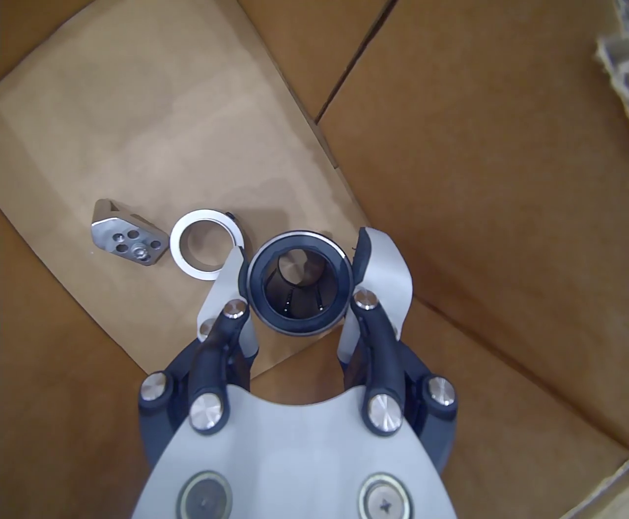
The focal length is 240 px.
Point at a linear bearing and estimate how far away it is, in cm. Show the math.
Location: (300, 295)
Endpoints: (283, 333), (315, 232)
Span in the image = sqrt((315 - 283)^2 + (333 - 232)^2) = 106 px
True span ≈ 4.9 cm
Depth = focal length * true span / span in the image = 240 * 4.9 / 106 = 11.1 cm
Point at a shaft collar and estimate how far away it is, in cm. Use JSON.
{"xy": [179, 246], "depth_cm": 15.9}
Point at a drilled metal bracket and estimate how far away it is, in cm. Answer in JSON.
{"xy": [124, 232], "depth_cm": 14.2}
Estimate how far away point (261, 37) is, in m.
0.145
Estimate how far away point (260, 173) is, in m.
0.164
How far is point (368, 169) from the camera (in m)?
0.134
